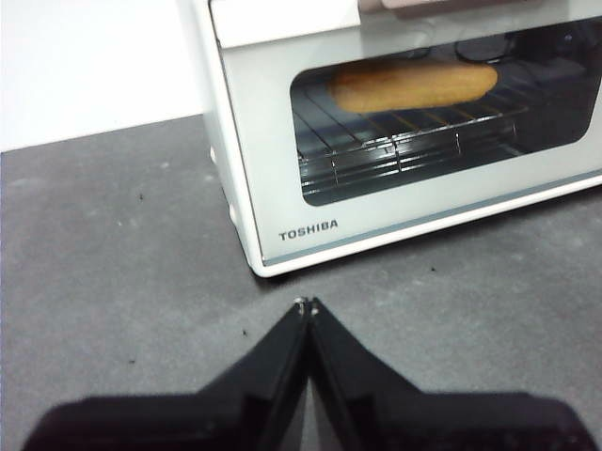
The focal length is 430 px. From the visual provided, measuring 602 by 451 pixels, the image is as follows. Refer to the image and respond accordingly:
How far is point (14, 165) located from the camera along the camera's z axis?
610mm

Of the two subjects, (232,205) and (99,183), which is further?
(99,183)

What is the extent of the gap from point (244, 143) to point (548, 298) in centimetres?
22.1

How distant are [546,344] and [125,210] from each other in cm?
40.1

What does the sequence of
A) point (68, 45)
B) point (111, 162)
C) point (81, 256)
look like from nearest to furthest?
point (81, 256)
point (111, 162)
point (68, 45)

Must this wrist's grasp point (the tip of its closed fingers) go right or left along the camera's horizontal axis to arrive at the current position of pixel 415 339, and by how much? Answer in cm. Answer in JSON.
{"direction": "right", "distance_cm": 6.6}

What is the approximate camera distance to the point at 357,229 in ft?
0.988

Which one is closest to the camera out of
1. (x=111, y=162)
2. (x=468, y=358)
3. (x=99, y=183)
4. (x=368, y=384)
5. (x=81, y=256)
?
(x=368, y=384)

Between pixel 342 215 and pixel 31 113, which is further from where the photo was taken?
pixel 31 113

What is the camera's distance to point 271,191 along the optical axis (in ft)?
0.864

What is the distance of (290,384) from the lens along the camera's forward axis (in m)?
0.089

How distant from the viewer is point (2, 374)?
280 mm

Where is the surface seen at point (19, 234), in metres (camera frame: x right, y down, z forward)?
(-0.295, 0.008, 0.438)

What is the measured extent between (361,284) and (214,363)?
116mm

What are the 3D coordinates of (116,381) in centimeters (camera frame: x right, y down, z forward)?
(-11.8, 9.6, 26.5)

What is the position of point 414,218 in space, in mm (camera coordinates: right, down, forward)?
(77, -6, 311)

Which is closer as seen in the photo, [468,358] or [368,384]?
[368,384]

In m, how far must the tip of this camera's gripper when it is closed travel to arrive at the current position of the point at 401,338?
0.162

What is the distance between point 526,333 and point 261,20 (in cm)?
23.3

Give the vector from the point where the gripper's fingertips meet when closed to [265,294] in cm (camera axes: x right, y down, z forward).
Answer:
(-3.3, 2.1, 19.4)

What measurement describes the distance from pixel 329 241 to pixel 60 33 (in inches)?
22.43

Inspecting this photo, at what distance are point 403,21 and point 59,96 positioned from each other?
61.7cm

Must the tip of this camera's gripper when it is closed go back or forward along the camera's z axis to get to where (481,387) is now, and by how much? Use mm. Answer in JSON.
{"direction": "forward", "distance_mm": 111}

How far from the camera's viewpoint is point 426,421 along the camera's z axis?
0.052 m

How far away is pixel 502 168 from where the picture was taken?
1.025 ft

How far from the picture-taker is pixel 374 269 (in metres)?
0.327

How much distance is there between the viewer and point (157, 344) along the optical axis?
28.7cm
